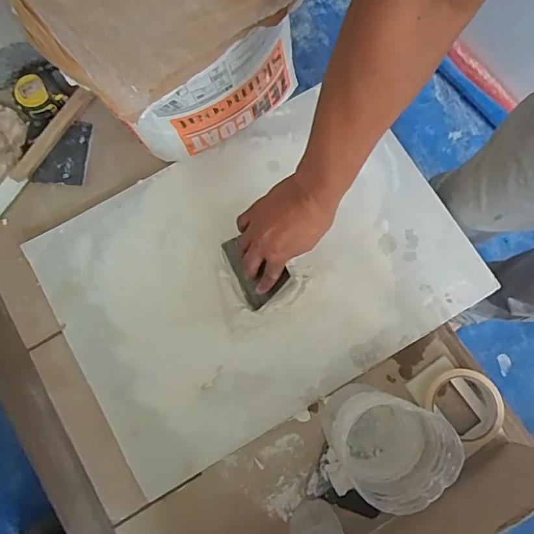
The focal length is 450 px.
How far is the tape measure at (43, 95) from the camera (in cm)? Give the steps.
Opposite edges: (59, 71), (20, 109)
Actual span ≈ 8.6 cm
Apparent span = √((59 − 20)² + (109 − 71)²) = 54 px
Depth = focal length × actual span / apparent span = 450 × 8.6 / 54 = 71.7 cm
